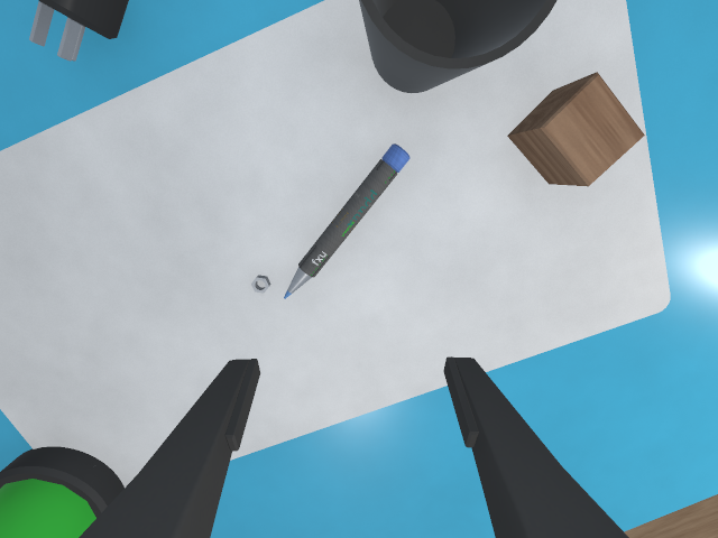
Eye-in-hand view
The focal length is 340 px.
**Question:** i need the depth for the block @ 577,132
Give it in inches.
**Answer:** It's about 6.2 in away.

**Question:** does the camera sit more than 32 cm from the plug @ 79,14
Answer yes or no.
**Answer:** No

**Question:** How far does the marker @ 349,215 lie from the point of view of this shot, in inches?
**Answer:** The marker @ 349,215 sits about 7.5 in away.

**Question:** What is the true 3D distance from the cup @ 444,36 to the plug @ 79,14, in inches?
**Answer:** Around 6.7 in.

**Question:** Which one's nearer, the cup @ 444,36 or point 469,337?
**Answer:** The cup @ 444,36 is closer to the camera.

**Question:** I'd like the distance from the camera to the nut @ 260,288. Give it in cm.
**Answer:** About 21.2 cm from the camera.

